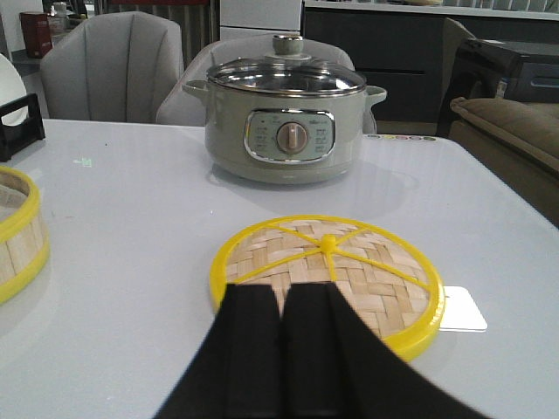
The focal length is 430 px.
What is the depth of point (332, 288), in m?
0.109
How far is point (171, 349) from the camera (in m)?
0.343
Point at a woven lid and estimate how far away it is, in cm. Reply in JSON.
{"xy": [390, 284], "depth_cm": 38.2}
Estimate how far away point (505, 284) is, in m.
0.446
